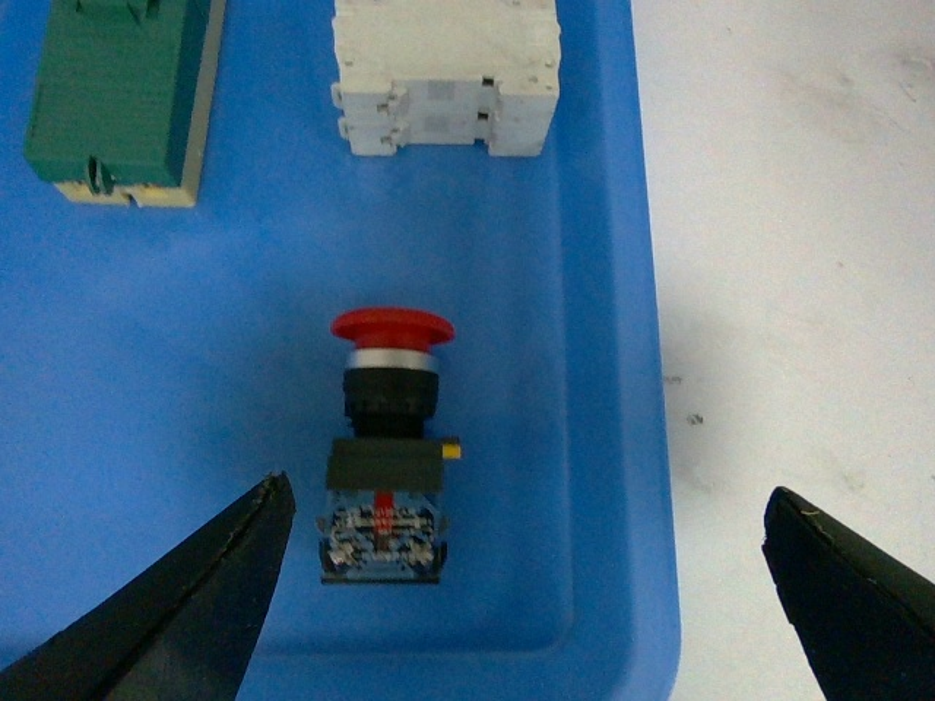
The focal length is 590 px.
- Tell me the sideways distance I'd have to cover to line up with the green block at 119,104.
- 4.6in left
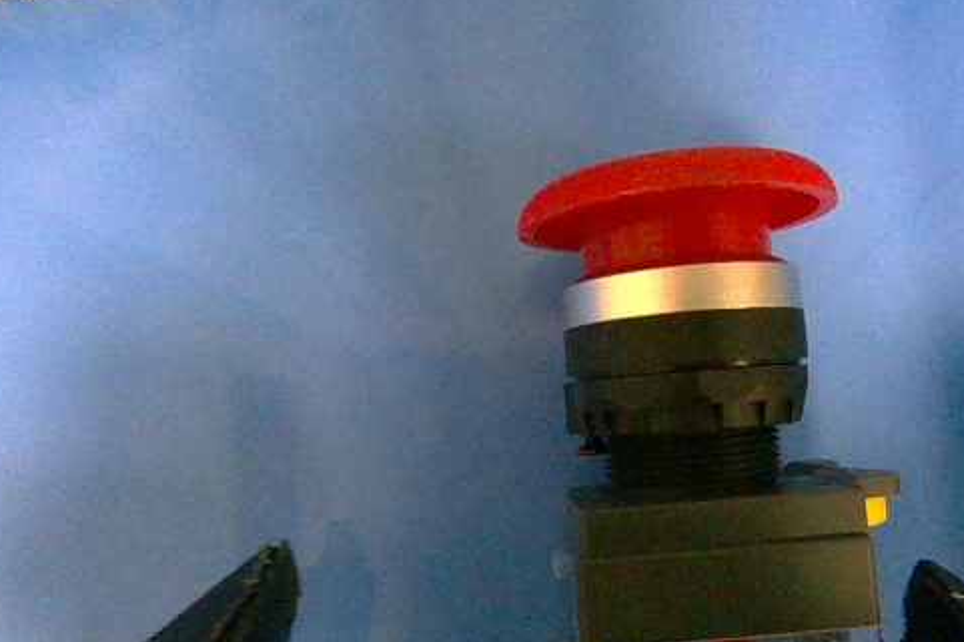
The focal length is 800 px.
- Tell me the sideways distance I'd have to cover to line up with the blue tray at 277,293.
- 1.7in left
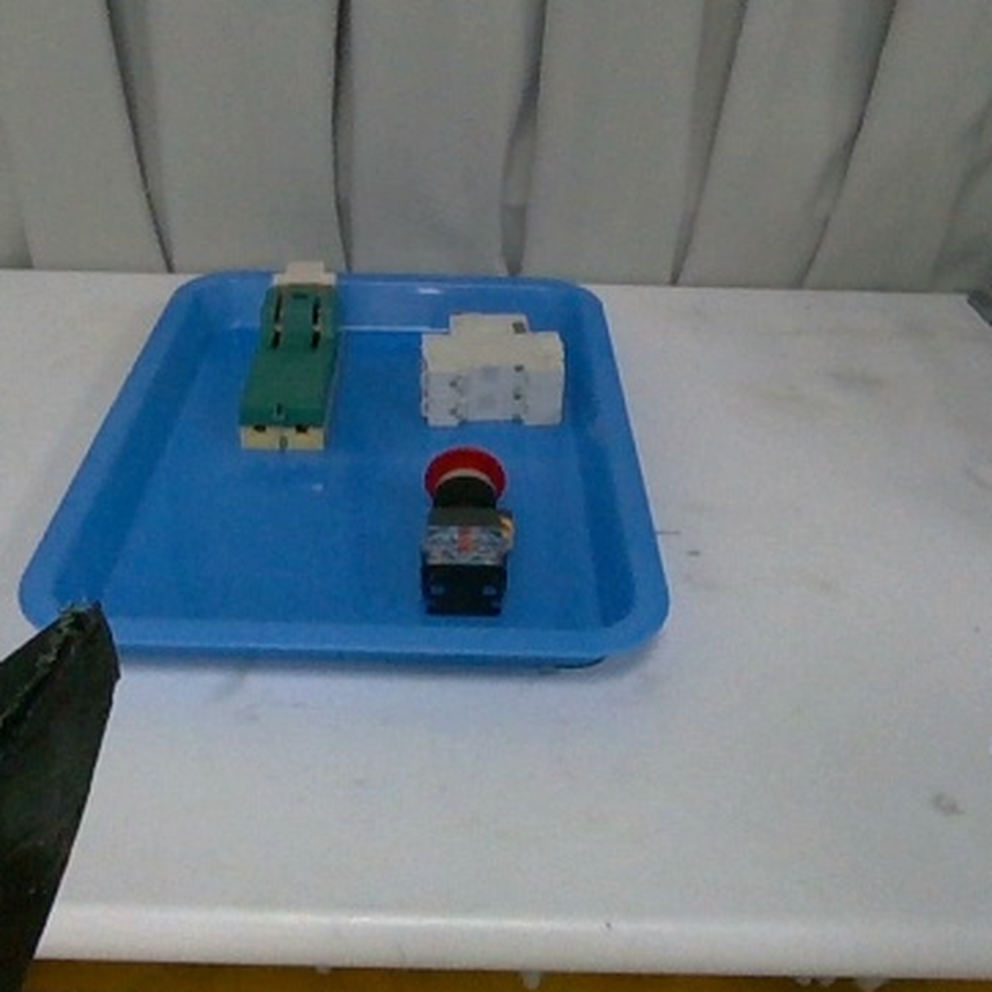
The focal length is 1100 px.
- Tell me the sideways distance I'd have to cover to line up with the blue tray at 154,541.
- 5.5in left
